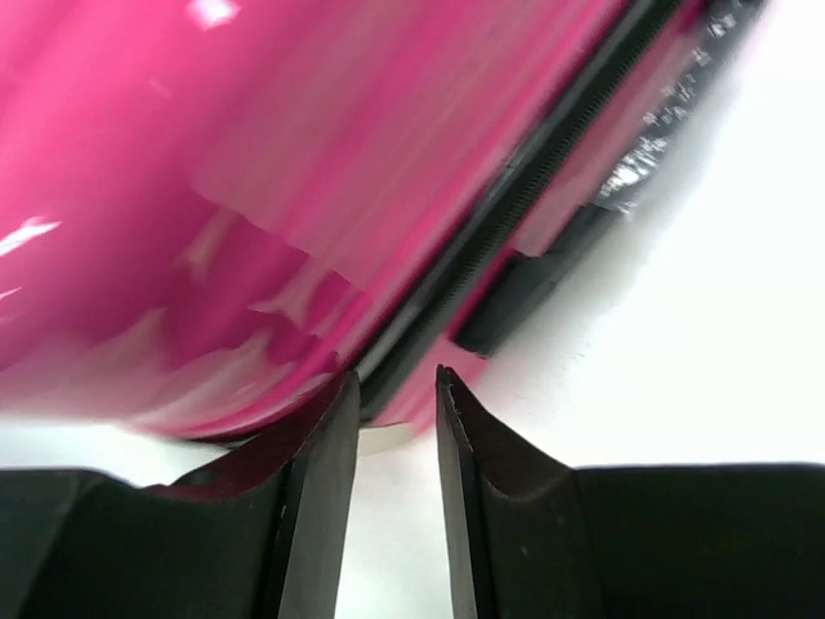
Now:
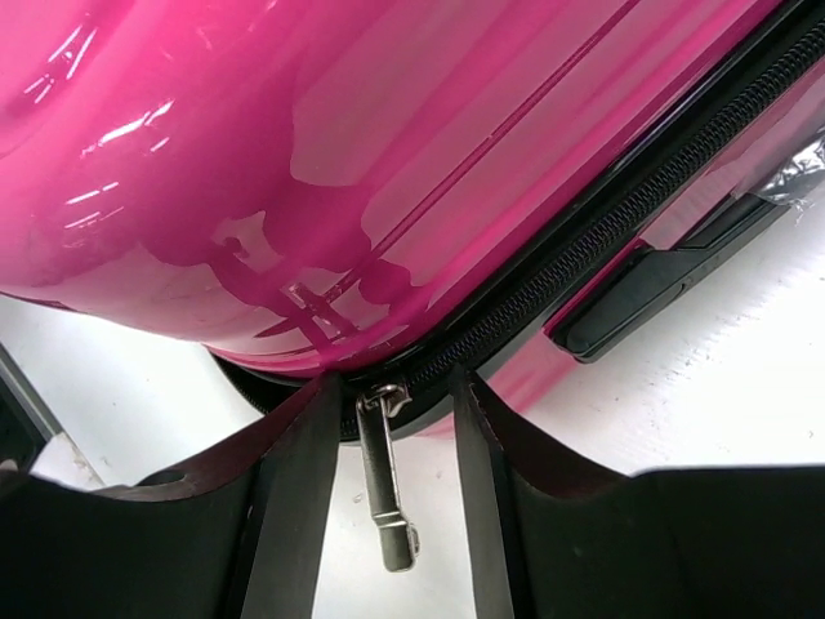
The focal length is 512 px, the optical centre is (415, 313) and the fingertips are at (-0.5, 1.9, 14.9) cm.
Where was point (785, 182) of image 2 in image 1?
[614, 191]
